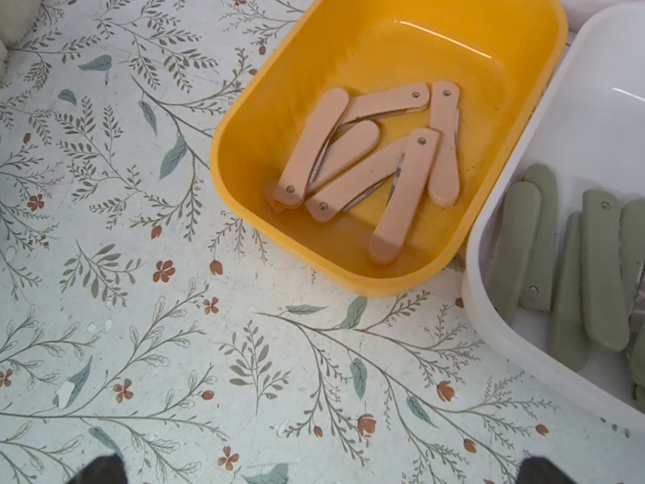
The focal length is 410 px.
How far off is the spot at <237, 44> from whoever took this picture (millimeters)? 379
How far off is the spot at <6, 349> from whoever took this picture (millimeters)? 290
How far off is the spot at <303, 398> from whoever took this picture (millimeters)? 264
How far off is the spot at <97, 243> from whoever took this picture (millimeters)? 316
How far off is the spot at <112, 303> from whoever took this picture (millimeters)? 298
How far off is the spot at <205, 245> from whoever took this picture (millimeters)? 309
